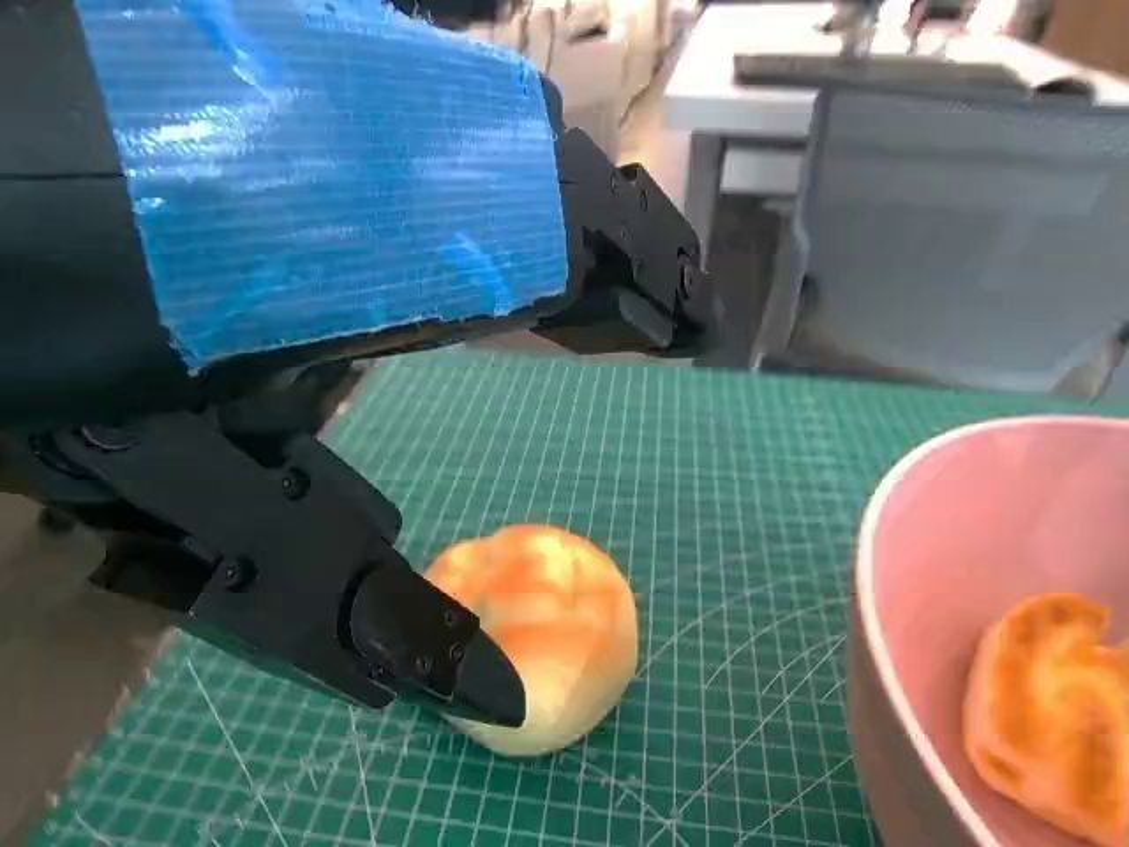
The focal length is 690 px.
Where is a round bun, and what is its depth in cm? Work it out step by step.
Location: (547, 592)
Endpoints: (520, 526), (557, 749)
Apparent size = sqrt((557 - 520)**2 + (749 - 526)**2) = 226 px
Real size ~ 7.1 cm
Depth = focal length * real size / apparent size = 690 * 7.1 / 226 = 21.7 cm
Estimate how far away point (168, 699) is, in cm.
23.3
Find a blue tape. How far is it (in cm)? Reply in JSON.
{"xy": [339, 163], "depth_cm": 6.2}
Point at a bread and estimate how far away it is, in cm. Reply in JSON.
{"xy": [1048, 689], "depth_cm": 18.7}
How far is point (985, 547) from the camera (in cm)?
22.5
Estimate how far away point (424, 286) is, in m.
0.071
